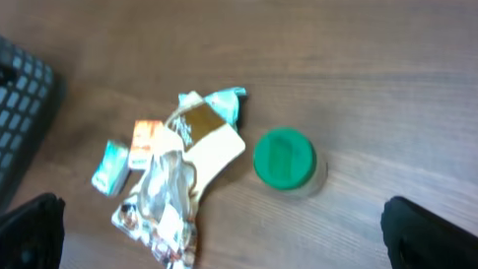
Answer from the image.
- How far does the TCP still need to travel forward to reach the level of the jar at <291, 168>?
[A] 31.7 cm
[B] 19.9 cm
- [B]
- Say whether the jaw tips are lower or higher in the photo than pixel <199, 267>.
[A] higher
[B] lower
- [A]
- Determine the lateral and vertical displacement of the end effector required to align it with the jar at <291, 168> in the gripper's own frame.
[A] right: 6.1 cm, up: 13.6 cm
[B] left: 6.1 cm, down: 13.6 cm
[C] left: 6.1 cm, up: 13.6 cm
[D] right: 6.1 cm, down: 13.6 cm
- [D]
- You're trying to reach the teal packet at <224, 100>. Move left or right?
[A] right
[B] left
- [B]
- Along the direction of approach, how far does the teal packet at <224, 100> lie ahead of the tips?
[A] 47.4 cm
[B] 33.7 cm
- [B]
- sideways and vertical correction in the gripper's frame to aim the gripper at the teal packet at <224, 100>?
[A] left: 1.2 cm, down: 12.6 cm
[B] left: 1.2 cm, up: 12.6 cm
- [A]
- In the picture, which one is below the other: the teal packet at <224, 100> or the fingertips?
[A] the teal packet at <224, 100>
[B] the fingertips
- [B]
